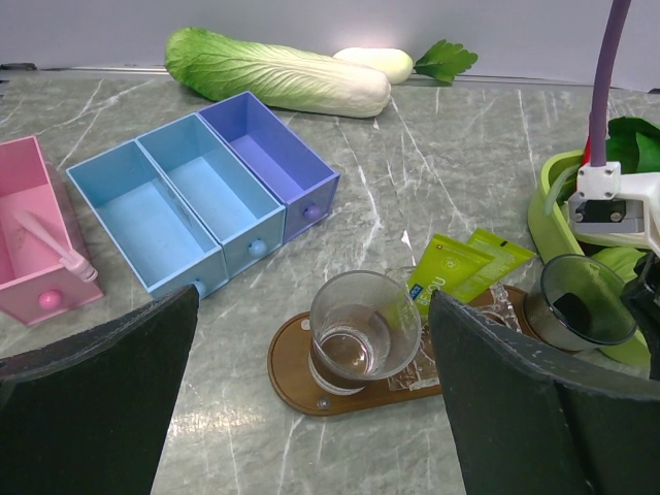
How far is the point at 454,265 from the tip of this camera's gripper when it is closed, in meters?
0.184

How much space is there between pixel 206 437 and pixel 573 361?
354 mm

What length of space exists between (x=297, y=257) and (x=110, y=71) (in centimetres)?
40.9

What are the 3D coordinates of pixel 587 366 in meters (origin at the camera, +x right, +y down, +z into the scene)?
(0.052, 0.024, 0.081)

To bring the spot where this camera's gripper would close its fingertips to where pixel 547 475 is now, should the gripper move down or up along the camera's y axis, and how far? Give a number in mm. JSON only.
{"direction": "down", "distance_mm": 22}

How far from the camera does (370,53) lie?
62.5 cm

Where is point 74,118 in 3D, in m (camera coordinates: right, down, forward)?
(-0.334, -0.174, 0.525)

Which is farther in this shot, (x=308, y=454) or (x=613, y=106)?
(x=613, y=106)

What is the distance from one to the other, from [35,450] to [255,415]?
332mm

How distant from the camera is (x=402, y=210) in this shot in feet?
1.711

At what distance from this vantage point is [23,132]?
0.503 m

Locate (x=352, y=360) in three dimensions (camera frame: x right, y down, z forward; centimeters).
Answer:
(2.2, 10.4, 38.2)

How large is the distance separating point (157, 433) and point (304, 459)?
28.5cm

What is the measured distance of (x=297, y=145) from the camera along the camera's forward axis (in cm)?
47.0

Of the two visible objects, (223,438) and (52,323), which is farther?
(52,323)

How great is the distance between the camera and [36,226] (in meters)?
0.397

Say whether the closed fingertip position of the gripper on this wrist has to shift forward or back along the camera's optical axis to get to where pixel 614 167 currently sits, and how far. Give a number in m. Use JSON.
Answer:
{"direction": "forward", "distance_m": 0.075}

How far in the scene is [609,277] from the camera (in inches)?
13.90

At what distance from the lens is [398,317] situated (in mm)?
321

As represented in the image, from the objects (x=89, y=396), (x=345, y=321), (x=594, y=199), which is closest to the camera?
(x=89, y=396)

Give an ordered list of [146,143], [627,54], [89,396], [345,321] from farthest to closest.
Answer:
[627,54] → [146,143] → [345,321] → [89,396]

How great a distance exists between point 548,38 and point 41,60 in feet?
2.573

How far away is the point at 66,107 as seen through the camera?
0.532 meters

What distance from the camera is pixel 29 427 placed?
0.219 feet

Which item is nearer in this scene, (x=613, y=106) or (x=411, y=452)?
(x=411, y=452)

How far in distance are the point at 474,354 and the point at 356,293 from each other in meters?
0.228

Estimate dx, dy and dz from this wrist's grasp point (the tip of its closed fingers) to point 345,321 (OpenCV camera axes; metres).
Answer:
(0.021, 0.046, 0.214)
